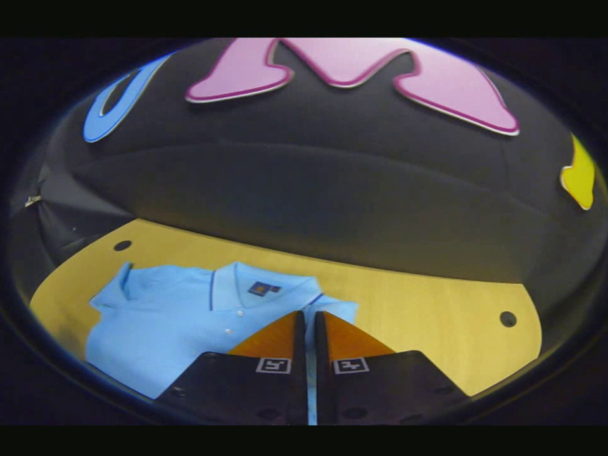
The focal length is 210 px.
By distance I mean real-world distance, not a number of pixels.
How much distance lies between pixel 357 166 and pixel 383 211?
3.43 inches

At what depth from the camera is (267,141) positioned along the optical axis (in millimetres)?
231

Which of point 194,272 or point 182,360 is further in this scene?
point 194,272

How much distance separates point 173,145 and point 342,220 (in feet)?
1.03

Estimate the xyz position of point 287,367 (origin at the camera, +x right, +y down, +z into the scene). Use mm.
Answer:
(-7, 64, 64)

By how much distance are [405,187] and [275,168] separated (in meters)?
0.17

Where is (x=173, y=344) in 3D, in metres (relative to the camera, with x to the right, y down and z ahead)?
(-0.170, 0.168, 0.176)

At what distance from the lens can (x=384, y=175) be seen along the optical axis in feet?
0.75

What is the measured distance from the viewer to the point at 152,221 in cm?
45.4

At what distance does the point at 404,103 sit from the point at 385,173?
10.2 centimetres

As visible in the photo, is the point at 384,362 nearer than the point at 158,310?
Yes

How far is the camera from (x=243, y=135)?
9.09 inches

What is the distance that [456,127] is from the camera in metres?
0.15

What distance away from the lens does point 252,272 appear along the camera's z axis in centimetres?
32.7

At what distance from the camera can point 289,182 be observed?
0.890ft

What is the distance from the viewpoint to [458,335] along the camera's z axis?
21.8 cm

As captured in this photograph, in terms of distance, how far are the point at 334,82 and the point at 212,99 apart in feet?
0.51

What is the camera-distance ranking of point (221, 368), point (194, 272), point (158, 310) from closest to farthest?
point (221, 368) → point (158, 310) → point (194, 272)

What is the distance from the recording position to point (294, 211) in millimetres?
310

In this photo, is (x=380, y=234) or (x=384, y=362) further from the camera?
(x=380, y=234)

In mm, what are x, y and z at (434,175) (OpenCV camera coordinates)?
(163, -77, 207)

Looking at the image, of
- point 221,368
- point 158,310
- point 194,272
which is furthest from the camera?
point 194,272

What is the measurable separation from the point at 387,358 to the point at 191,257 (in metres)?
0.41
